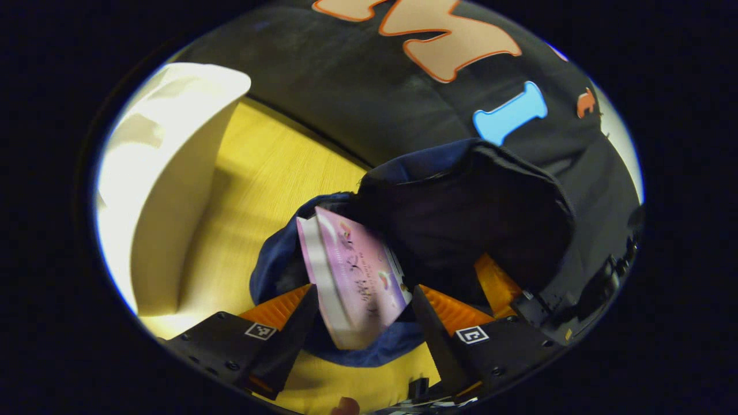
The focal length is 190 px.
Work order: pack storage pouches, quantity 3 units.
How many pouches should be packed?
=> The work order says to pack 3 units.
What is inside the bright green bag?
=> The bag is dark blue, not green; it holds a pink book-like item.
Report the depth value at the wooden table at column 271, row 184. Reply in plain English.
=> Depth: 0.300 m.
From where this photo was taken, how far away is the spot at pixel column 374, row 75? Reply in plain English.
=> Approximately 0.267 m.
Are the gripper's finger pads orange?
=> Yes, the gripper has orange finger pads.
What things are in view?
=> A dark blue bag, a pink book-like item, a yellowish wooden surface, a white curved object, black fabric with letters, and gripper fingers.
